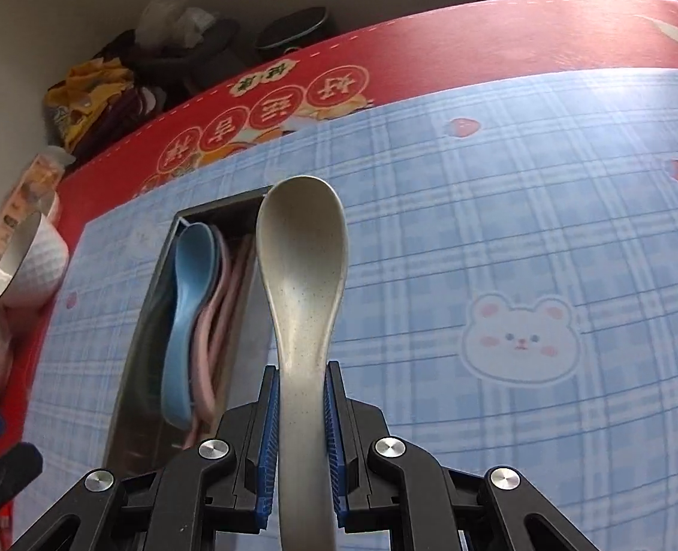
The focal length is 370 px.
**Question:** Kindly provide the distance between point (60, 304) and point (512, 387). Give it in cm. Use a full sentence.
**Answer:** From point (60, 304) to point (512, 387) it is 48.6 centimeters.

**Question:** Could you check which is nearer to the camera, point (575, 59) or point (60, 304)? Use a full sentence.
**Answer:** Point (575, 59) and point (60, 304) differ in depth, and the closer of them is point (575, 59).

**Question:** Please estimate how far point (160, 74) lies from point (575, 59). Give it in cm. Tell me briefly.
**Answer:** Straight-line distance, point (160, 74) to point (575, 59): 93.7 centimeters.

**Question:** Camera-to-point (414, 250) range? Give it in cm. Use a full sentence.
**Answer:** The depth of point (414, 250) is 22.4 centimeters.

**Question:** Estimate how far from the lens point (512, 387) is. Give it in cm. Use a full sentence.
**Answer:** In this image, the depth of point (512, 387) is roughly 16.4 centimeters.

**Question:** What's the camera depth reading for point (160, 74)? Give it in cm. Use a full sentence.
**Answer:** The distance from the camera to point (160, 74) is 79.6 centimeters.

**Question:** Is point (92, 366) more remote from the camera than point (90, 128)?
**Answer:** no

